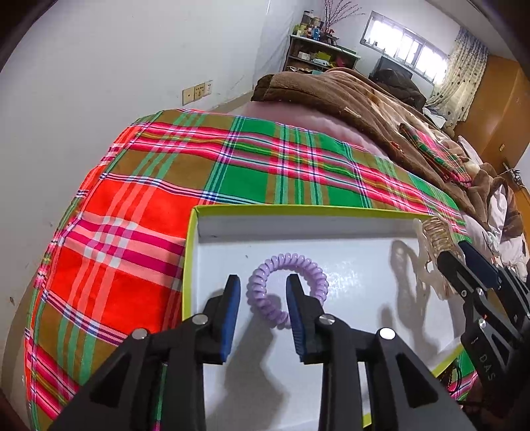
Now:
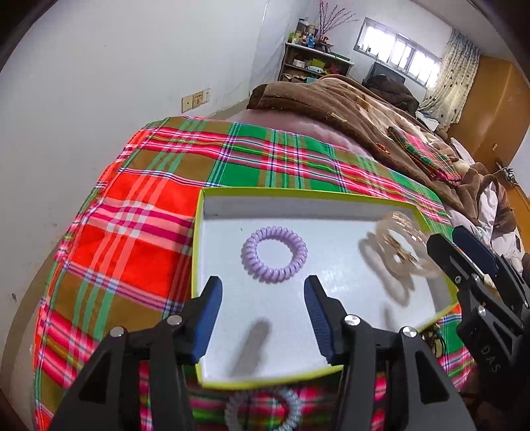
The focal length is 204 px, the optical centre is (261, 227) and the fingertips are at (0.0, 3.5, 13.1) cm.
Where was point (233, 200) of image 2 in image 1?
[234, 219]
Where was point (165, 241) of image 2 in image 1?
[151, 273]
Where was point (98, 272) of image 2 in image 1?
[77, 309]
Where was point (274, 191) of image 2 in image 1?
[285, 209]
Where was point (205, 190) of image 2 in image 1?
[199, 208]
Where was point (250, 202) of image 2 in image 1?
[257, 221]
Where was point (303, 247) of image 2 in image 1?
[324, 280]
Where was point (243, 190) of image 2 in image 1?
[248, 208]
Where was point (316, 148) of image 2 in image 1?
[331, 147]
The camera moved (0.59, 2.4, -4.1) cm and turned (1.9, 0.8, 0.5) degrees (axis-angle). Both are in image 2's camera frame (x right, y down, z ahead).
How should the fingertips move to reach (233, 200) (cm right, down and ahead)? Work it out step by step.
In image 1: (234, 219)
Lens distortion: small
With the camera's turn undone = (234, 219) rotated by (-1.9, -0.8, -0.5) degrees = (231, 226)
Shift in y = 226 - 200 = 26 px
Pixels from centre = 226 - 227 = -1 px
Depth = (focal length × move down - pixels from centre × move ahead) / shift = (204 × 2.4 - (-1) × (-4.1)) / 26 = (489.6 - 4.1) / 26 = 485.5 / 26 = 18.7 cm
Right of the camera ≈ -2.7 cm
Down from the camera ≈ -2.6 cm
Offset = (right, down, depth) - fingertips = (-2.7, -2.6, 18.7) - (0.0, 3.5, 13.1) = (-2.7, -6.1, 5.6) cm
Is that point where the fingertips would close? no
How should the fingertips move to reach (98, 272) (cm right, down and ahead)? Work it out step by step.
In image 1: (77, 309)
Lens distortion: too large to triangulate
Depth ≈ 12.7 cm
Right of the camera ≈ -13.6 cm
Down from the camera ≈ 3.7 cm
Offset = (right, down, depth) - fingertips = (-13.6, 3.7, 12.7) - (0.0, 3.5, 13.1) = (-13.6, 0.2, -0.4) cm
Is that point where the fingertips would close? no
